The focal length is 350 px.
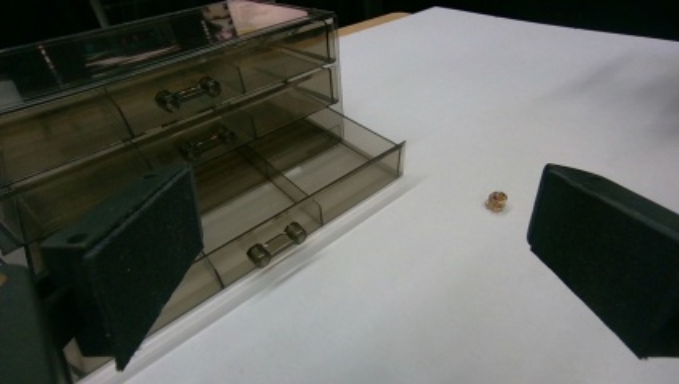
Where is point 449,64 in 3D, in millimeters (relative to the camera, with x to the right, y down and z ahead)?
(139, -162, 441)

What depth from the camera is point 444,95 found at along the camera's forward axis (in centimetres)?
37.2

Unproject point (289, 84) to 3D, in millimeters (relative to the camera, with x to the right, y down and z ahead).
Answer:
(-36, -76, 245)

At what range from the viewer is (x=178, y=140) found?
20.9 cm

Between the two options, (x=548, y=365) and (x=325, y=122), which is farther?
(x=325, y=122)

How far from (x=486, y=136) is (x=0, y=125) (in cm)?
31.7

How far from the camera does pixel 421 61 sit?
1.492ft

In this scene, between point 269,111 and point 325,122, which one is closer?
point 269,111

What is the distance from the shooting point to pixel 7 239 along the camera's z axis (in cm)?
17.3

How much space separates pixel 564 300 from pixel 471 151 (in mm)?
143

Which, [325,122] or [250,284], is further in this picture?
[325,122]

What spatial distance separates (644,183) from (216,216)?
0.983ft

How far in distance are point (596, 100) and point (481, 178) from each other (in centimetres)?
18.8

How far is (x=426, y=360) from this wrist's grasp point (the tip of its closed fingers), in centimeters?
9.3

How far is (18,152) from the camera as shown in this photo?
162 millimetres

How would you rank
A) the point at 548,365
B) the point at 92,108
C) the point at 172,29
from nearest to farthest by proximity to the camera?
the point at 548,365 → the point at 92,108 → the point at 172,29

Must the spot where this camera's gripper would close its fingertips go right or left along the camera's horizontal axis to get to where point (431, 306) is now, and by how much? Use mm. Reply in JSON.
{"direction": "right", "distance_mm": 38}

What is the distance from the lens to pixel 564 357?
0.154 metres

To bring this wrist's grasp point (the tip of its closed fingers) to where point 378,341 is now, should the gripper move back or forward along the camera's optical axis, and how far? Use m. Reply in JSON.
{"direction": "forward", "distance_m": 0.055}

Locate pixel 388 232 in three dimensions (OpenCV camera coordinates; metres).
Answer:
(0.031, 0.026, 0.223)

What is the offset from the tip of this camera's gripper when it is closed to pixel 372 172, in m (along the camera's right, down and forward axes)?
(0.012, -0.016, 0.126)

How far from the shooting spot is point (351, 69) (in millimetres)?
447

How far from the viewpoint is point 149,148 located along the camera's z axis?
0.657 ft

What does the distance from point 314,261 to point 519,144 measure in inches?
7.98

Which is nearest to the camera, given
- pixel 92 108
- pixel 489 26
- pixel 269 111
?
pixel 92 108

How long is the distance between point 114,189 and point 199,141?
55 millimetres

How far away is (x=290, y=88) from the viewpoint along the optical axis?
24.8 centimetres
